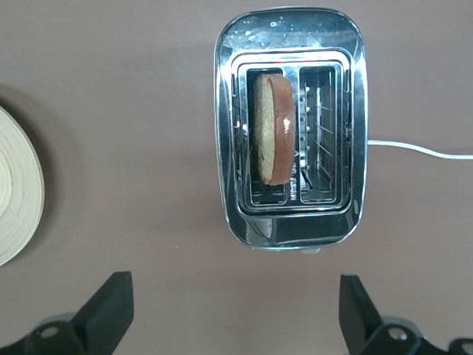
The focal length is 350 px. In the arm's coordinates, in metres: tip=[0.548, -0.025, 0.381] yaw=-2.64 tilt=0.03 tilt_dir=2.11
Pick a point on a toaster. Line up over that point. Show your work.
Toaster: at (290, 31)
Going straight down, the gripper lands at: (250, 182)
Gap right in the image ≈ 0.041 m
Gap up in the image ≈ 0.150 m
Image right, in the arm's axes = (cos(yaw), sin(yaw)) = (cos(-2.64), sin(-2.64)) = (-0.877, -0.481)
Image up, in the arm's axes = (-sin(yaw), cos(yaw)) = (0.481, -0.877)
Move = gap right × image right + gap up × image up = 0.041 × (-0.877, -0.481) + 0.150 × (0.481, -0.877) = (0.036, -0.151) m
Target = tip + move = (0.548, -0.025) + (0.036, -0.151) = (0.584, -0.176) m
Distance to move = √(0.036² + (-0.151)²) = 0.155 m
Lined up already (within 0.02 m)? 0.155 ≥ 0.02, so no
